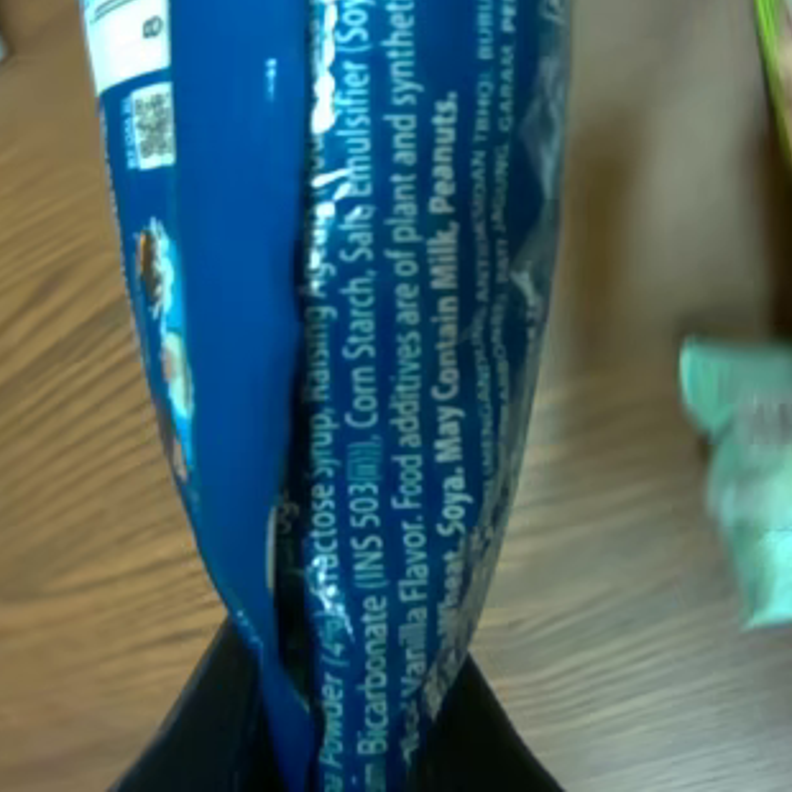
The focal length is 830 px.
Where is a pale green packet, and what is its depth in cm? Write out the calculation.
Position in the image: (757, 387)
Opposite edges: (756, 346), (756, 627)
Size in pixels = 627 - 346 = 281 px
Actual size ~ 8.3 cm
Depth = focal length * actual size / size in pixels = 830 * 8.3 / 281 = 24.5 cm
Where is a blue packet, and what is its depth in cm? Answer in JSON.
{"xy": [330, 8], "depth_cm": 5.6}
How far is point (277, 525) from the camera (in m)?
0.062
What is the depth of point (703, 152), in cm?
26.3
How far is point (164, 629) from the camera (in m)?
0.345
